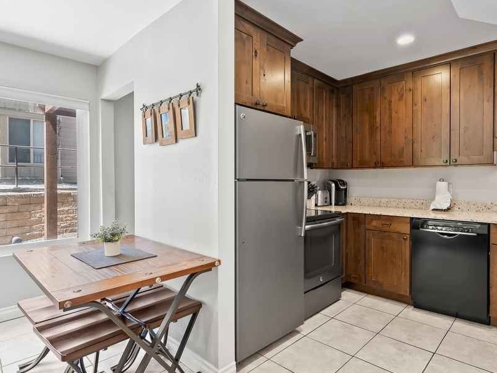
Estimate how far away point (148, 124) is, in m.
2.516
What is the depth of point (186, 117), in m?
2.131
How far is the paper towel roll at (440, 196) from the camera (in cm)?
329.5
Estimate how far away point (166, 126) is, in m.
2.314
